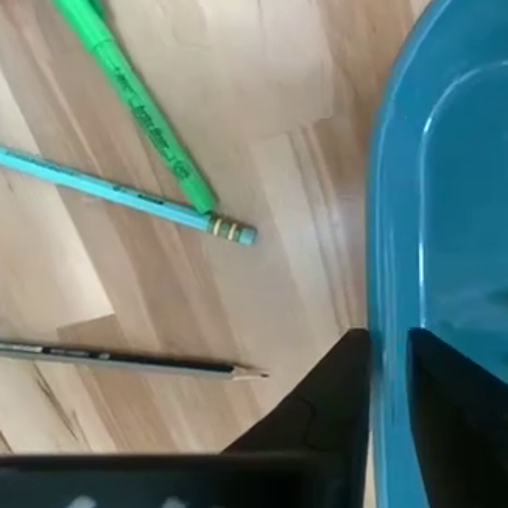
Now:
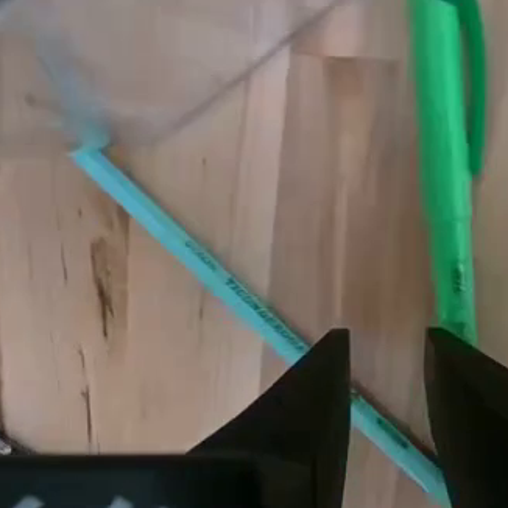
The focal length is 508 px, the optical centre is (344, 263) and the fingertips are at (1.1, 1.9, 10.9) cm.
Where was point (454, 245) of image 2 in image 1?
[107, 59]
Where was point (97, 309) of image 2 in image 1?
out of view
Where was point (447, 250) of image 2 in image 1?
[105, 64]
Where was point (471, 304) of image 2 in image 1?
[143, 93]
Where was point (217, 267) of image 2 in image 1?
out of view
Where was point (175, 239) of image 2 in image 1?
out of view
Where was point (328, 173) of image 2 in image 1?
[28, 56]
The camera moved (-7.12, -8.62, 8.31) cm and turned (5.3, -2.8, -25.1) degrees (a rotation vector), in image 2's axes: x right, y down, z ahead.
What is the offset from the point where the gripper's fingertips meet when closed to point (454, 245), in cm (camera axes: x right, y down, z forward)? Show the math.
Match in image 1: (107, 59)
Lens distortion: small
Without the rotation = (107, 59) rotated by (-5.3, 2.8, 25.1) degrees = (237, 43)
Parallax in x = 237 - 454 = -217 px
Pixels from centre = 237 - 344 = -107 px
Depth = (focal length · move right - pixels from centre · move ahead) / parallax = (508 · (-7.12) - (-107) · 8.31) / (-217) = (-3616.96 - (-889.17)) / (-217) = -2727.79 / (-217) = 12.6 cm
Right of the camera = (x - centre x) · depth / focal length = (454 - 344) · 12.6 / 508 = 2.7 cm
Down from the camera = (y - centre y) · depth / focal length = (245 - 263) · 12.6 / 508 = -0.4 cm
From the fingertips = (right, down, depth) - fingertips = (2.7, -0.4, 12.6) - (1.1, 1.9, 10.9) = (1.6, -2.3, 1.7) cm
Between the fingers? no
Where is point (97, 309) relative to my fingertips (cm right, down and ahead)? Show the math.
Match in image 1: out of view, so can't triangulate
Estimated depth ≈ 15.8 cm
Right of the camera = (x - centre x) · depth / focal length = (97 - 344) · 15.8 / 508 = -7.7 cm
Down from the camera = (y - centre y) · depth / focal length = (309 - 263) · 15.8 / 508 = 1.4 cm
From the fingertips = (right, down, depth) - fingertips = (-7.7, 1.4, 15.8) - (1.1, 1.9, 10.9) = (-8.8, -0.5, 4.9) cm
Between the fingers? no
